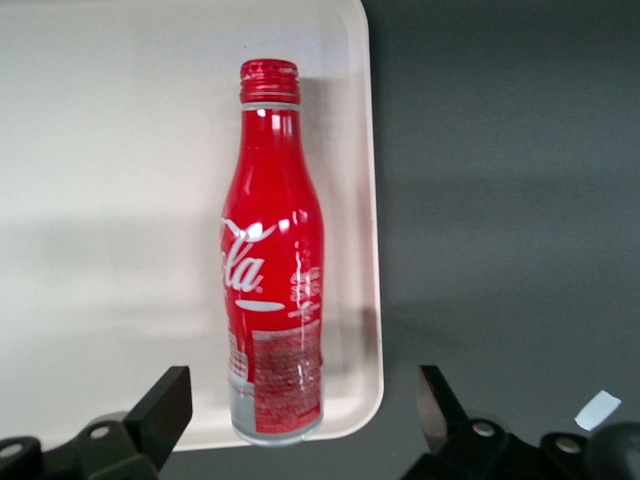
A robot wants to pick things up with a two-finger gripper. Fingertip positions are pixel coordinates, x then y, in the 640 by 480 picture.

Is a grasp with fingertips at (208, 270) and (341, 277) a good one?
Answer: Yes

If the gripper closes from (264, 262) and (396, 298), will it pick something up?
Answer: No

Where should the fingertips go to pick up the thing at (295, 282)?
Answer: [[204, 252], [345, 248]]

